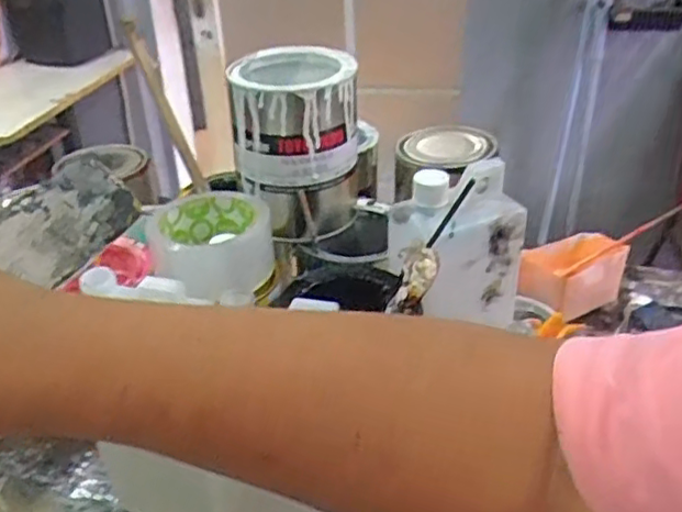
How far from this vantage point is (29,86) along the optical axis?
1.694m

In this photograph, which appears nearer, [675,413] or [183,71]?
[675,413]

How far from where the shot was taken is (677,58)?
261.9 cm

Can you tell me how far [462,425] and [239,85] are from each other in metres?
0.360

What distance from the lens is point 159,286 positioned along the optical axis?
44.6 centimetres

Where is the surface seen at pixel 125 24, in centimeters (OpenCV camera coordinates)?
(-61.3, -65.9, 196.1)

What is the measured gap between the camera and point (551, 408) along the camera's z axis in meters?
0.285

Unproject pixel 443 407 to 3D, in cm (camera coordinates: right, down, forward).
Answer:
(4.0, 5.9, 27.8)

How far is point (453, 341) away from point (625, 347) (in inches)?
3.01

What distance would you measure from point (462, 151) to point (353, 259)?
0.784 feet

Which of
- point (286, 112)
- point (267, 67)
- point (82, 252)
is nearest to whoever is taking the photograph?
point (82, 252)

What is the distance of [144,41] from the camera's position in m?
2.000

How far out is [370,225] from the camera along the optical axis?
0.689m

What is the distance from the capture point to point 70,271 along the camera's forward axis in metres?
0.286

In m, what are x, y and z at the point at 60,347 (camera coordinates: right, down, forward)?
(-0.083, 0.027, 0.203)

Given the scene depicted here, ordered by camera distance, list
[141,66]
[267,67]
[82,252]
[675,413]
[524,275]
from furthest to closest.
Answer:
[141,66], [524,275], [267,67], [82,252], [675,413]

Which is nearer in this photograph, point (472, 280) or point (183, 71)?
point (472, 280)

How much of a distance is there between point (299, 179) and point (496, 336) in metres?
0.307

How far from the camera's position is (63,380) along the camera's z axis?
0.203 meters

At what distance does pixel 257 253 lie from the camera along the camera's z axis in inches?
21.48

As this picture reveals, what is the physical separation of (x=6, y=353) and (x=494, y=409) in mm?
183

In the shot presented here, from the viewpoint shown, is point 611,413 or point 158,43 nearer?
point 611,413

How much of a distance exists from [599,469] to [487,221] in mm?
286
